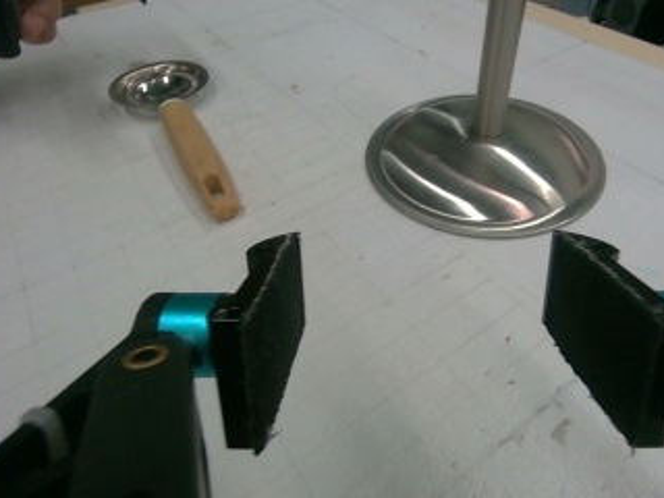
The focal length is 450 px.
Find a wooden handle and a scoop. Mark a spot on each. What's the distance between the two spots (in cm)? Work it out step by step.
Wooden handle: at (200, 160), depth ~ 26.8 cm
Scoop: at (152, 88), depth ~ 35.7 cm
Gap across the image ~ 10.6 cm
Depth gap = 35.7 - 26.8 = 8.9 cm
Distance = sqrt(gap across the image**2 + depth gap**2) = sqrt(10.6**2 + 8.9**2) = 13.8 cm
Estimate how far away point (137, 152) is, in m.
0.31
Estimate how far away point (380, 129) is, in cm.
31.0
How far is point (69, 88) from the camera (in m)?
0.38
